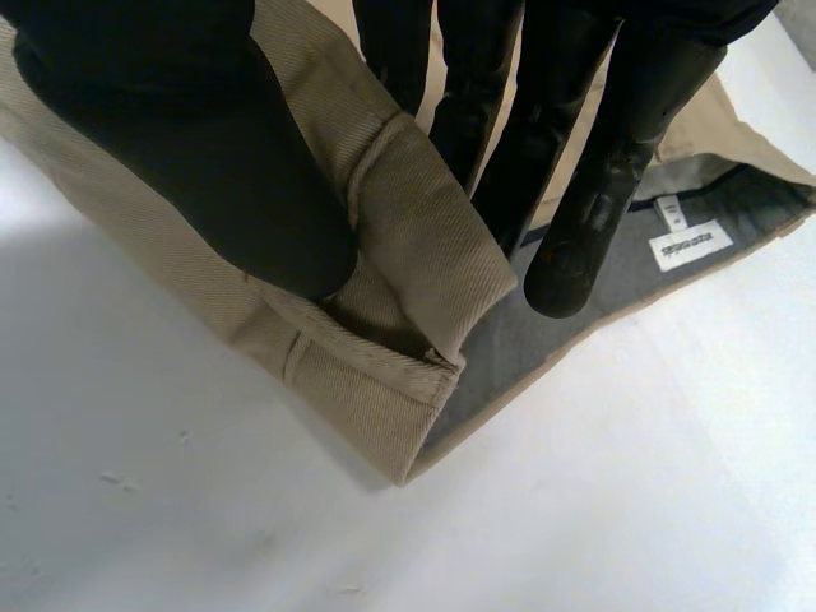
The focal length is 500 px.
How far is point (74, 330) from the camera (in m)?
0.117
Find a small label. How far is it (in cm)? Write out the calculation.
Location: (676, 249)
Edges: (687, 230), (697, 259)
Size in pixels = sqrt((697 - 687)^2 + (259 - 230)^2) = 31 px
Physical size: about 1.6 cm
Depth = focal length * physical size / size in pixels = 500 * 1.6 / 31 = 25.8 cm
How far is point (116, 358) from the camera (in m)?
0.119
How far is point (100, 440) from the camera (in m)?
0.113
